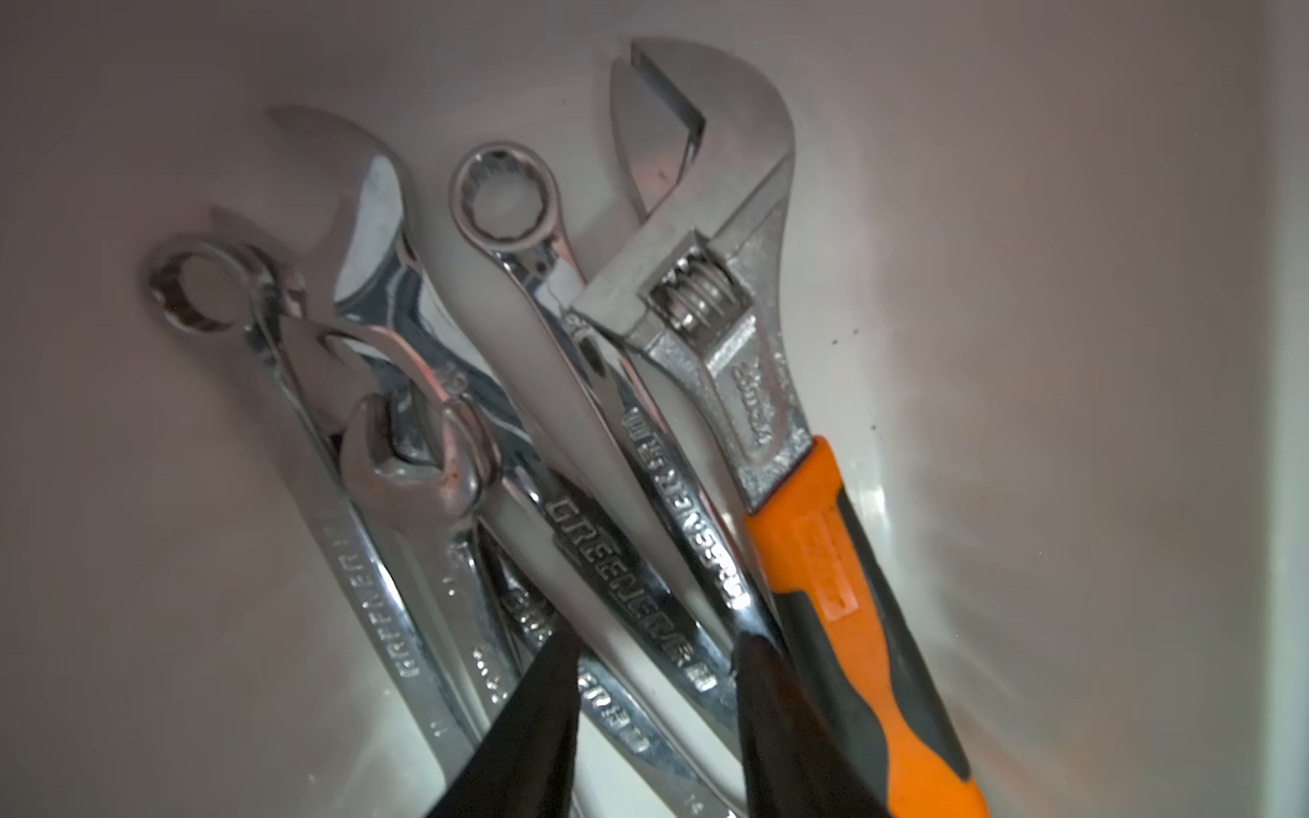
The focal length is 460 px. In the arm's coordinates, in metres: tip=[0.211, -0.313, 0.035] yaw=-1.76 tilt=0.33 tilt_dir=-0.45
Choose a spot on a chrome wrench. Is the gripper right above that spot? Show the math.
Chrome wrench: at (622, 567)
Where the gripper would land: (649, 615)
Gap right in the image: about -0.006 m
Gap up in the image: about 0.012 m
Image right, in the arm's axes = (cos(yaw), sin(yaw)) = (cos(-1.76), sin(-1.76)) = (-0.188, -0.982)
Image up, in the arm's axes = (-sin(yaw), cos(yaw)) = (0.982, -0.188)
Move = gap right * image right + gap up * image up = -0.006 * (-0.188, -0.982) + 0.012 * (0.982, -0.188) = (0.013, 0.004) m
Goal = tip + move = (0.211, -0.313) + (0.013, 0.004) = (0.224, -0.309) m
Distance to move = sqrt(0.013^2 + 0.004^2) = 0.014 m
Lined up (within 0.02 m)? 0.014 < 0.02, so yes
